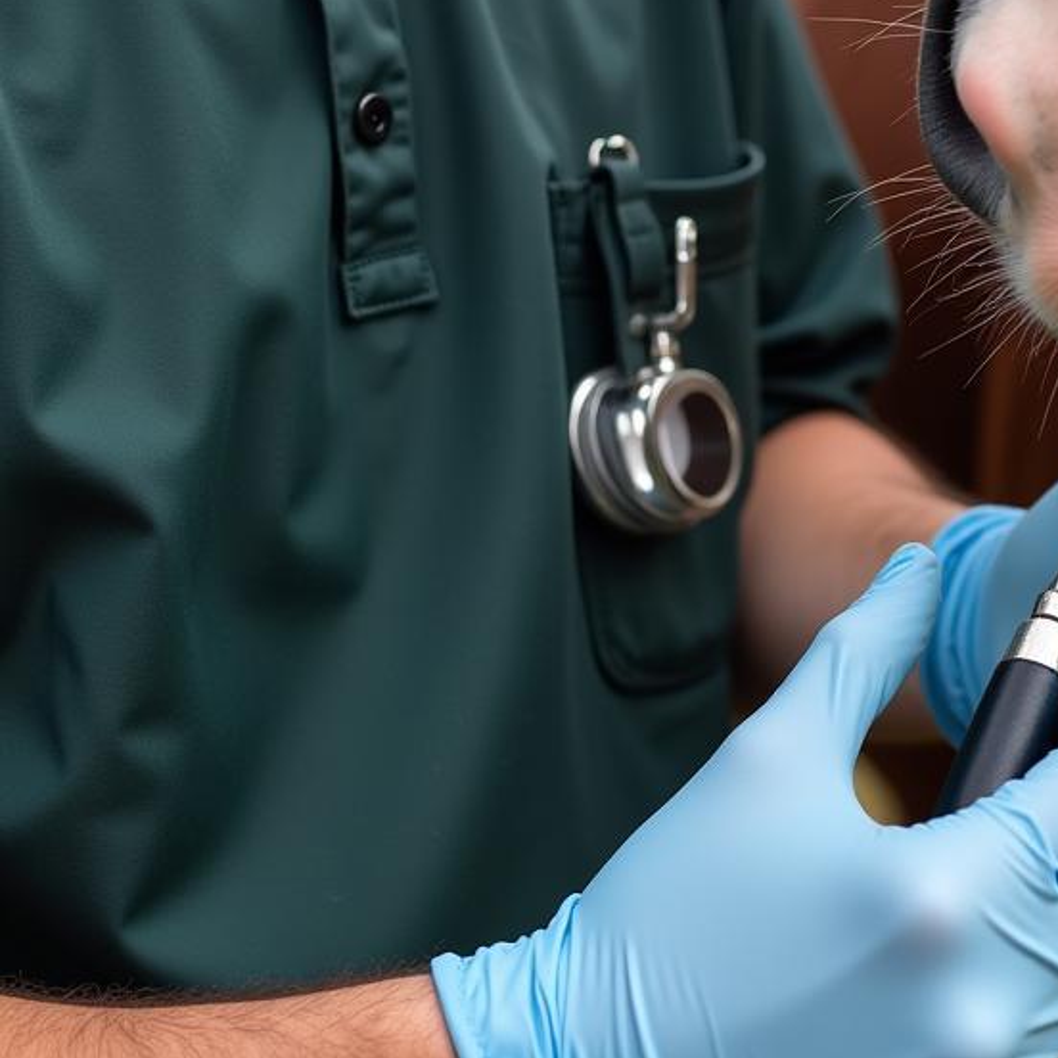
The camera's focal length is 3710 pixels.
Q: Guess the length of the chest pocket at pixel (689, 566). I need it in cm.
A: About 15.4 cm.
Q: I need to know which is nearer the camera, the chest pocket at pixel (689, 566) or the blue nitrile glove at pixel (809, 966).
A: The blue nitrile glove.
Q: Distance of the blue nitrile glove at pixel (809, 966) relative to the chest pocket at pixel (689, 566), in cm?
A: About 25.8 cm.
